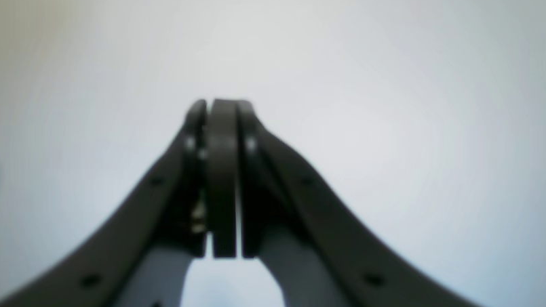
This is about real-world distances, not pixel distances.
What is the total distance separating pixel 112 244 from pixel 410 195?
345 millimetres

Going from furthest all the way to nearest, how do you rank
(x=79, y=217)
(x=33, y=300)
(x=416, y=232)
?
(x=416, y=232) → (x=79, y=217) → (x=33, y=300)

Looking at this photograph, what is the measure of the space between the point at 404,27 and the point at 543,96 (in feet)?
0.875

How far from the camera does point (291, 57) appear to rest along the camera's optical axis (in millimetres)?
264

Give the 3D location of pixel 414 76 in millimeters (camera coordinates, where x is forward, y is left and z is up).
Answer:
(345, -122, 67)

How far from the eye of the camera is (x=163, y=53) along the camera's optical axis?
224 millimetres

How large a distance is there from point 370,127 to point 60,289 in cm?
29.6

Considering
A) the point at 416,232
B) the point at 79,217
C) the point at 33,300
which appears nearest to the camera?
the point at 33,300

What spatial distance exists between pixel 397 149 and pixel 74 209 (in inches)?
10.57

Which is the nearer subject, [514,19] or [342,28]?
[342,28]

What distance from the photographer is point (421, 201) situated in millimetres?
380

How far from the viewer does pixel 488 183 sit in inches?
17.52

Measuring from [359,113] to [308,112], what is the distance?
53 millimetres

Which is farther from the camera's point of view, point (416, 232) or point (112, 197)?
point (416, 232)

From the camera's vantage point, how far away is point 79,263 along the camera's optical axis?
57 millimetres

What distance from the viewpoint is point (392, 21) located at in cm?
31.7

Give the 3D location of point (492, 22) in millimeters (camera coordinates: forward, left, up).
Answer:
(399, -216, 131)

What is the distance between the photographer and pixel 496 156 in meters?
0.447

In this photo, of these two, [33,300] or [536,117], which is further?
[536,117]

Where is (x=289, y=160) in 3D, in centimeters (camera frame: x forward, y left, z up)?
(9.0, -0.3, -0.2)

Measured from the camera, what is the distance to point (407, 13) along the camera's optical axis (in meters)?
0.326

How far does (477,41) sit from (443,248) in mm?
212

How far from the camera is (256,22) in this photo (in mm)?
246
